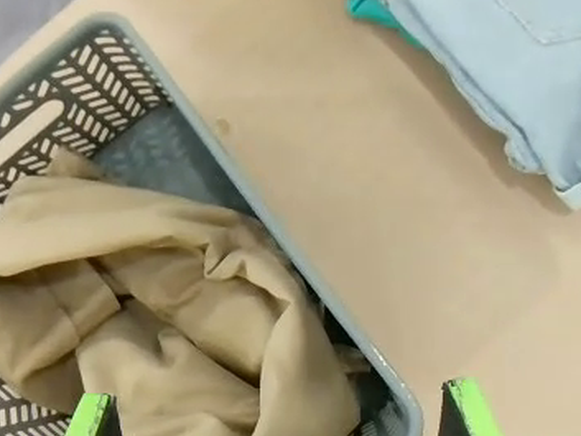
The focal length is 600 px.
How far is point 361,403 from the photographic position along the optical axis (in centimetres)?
38.6

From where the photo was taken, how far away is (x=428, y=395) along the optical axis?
0.390 metres

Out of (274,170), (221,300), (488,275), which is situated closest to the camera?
(221,300)

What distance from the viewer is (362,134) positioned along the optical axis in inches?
16.72

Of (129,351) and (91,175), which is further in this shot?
(91,175)

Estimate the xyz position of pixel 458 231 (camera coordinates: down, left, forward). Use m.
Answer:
(0.010, -0.116, 0.404)

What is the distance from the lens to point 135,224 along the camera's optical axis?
333mm

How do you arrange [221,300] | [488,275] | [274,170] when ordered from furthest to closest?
[274,170] > [488,275] > [221,300]

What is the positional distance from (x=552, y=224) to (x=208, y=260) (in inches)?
9.34

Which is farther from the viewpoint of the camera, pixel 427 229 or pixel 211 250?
pixel 427 229

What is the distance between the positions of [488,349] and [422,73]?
20.3 centimetres

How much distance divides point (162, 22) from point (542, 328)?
0.375m

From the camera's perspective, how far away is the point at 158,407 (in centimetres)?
32.4

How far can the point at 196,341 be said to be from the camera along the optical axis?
1.233 feet

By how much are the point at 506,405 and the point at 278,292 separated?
0.617 ft

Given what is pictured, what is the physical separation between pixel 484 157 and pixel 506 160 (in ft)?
0.052

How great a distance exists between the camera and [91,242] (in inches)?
12.94

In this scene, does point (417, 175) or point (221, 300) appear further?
point (417, 175)

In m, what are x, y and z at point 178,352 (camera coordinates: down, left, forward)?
(0.083, 0.067, 0.355)

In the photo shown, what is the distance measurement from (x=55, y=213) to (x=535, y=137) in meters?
0.305

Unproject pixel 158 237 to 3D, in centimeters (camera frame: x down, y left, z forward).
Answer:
(1.2, 7.5, 33.8)

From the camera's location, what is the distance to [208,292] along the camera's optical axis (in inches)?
14.58

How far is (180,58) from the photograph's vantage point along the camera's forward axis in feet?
1.497
